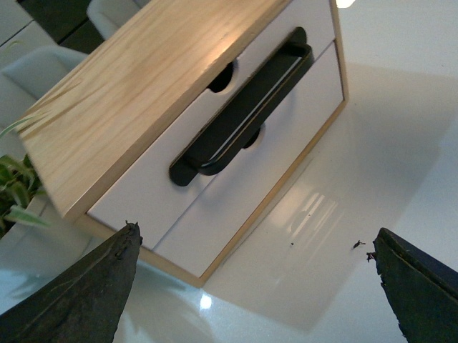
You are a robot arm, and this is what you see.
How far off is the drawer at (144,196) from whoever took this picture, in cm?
Depth: 23.6 cm.
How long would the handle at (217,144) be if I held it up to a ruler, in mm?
Approximately 178 mm.
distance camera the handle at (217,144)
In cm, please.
Estimated at 24.1 cm.
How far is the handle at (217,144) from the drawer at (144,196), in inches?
Looks like 2.9 in.
